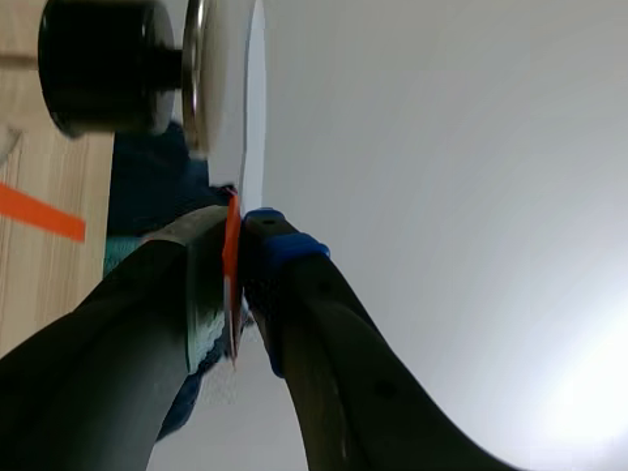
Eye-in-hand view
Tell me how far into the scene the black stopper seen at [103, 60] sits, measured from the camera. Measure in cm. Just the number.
11.8
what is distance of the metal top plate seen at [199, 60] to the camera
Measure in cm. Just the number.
11.1
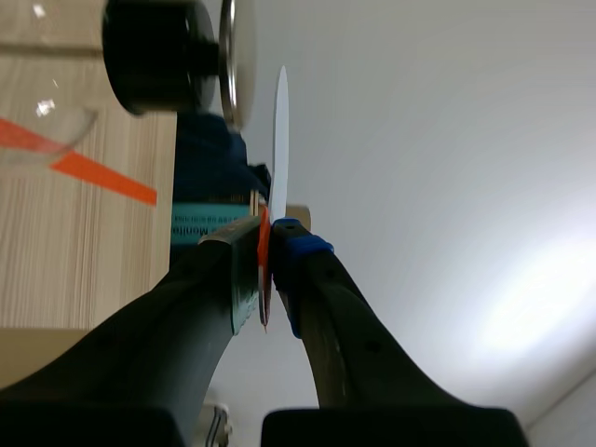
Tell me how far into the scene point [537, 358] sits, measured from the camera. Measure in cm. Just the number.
161.7
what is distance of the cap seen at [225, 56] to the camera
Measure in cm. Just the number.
9.8
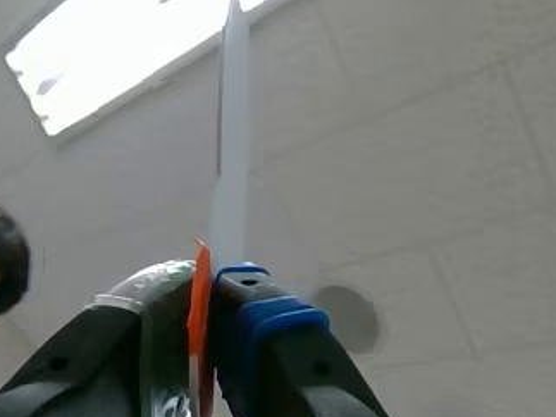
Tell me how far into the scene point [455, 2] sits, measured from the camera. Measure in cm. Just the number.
109.8
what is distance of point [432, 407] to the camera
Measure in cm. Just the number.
143.0
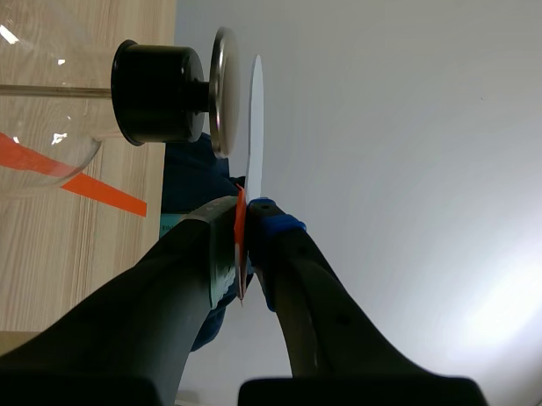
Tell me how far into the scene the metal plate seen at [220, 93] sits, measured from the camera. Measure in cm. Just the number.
11.4
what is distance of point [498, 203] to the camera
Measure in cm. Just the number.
105.5
